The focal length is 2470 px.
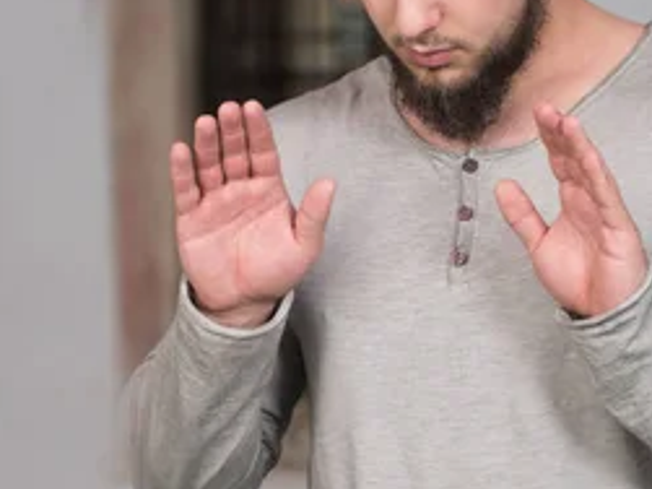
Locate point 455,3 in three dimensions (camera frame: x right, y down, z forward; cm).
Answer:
(11, -20, 207)

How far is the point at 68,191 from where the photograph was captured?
28.5 feet

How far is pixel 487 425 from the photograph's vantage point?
2.09 metres

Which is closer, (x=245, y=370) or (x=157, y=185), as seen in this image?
(x=245, y=370)

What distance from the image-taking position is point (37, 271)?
28.8 ft

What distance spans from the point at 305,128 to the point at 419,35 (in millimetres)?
273

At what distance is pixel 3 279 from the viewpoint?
29.0ft

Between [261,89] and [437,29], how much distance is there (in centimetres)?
665

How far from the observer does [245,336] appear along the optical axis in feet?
6.83

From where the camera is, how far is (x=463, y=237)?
2147mm

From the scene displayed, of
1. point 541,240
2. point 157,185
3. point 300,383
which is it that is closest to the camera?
point 541,240

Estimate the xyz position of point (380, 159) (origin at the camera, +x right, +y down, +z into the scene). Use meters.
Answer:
(0.05, -0.08, 2.24)

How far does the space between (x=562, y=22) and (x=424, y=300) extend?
0.91 feet

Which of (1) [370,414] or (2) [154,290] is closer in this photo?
(1) [370,414]

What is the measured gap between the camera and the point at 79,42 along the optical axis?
28.3ft

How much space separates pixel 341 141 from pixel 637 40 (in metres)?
0.29

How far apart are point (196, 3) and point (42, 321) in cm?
125

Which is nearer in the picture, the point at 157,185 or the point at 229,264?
the point at 229,264

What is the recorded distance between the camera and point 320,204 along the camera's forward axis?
2049 mm

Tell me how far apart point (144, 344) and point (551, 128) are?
268 inches

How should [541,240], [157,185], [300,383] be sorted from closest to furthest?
[541,240]
[300,383]
[157,185]

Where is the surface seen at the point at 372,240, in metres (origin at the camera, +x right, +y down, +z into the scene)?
(0.04, 0.00, 2.19)

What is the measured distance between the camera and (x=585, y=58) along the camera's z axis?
2179 millimetres
